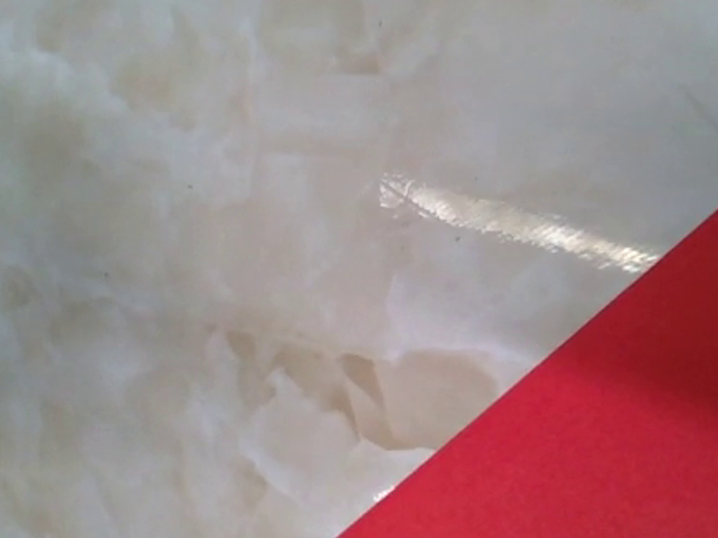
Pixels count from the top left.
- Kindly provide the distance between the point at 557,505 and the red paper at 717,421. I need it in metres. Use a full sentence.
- The red paper at 717,421 lies at a distance from the point at 557,505 of about 0.037 meters.
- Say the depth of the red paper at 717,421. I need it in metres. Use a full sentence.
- The red paper at 717,421 appears at a camera distance of 0.113 meters.
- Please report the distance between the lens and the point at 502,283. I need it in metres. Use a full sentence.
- The range from the camera to the point at 502,283 is 0.133 meters.
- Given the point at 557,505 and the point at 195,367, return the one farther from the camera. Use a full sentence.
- Of the point at 557,505 and the point at 195,367, the camera is farther from the point at 195,367.
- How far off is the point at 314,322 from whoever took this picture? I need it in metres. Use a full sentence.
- The z-distance from the camera to the point at 314,322 is 0.158 meters.
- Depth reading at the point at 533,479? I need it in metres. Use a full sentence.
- From the lens, the point at 533,479 is about 0.132 meters away.
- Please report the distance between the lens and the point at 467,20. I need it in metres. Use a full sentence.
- Relative to the camera, the point at 467,20 sits at a depth of 0.135 meters.
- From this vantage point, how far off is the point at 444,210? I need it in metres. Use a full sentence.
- The point at 444,210 lies at roughly 0.139 meters from the camera.
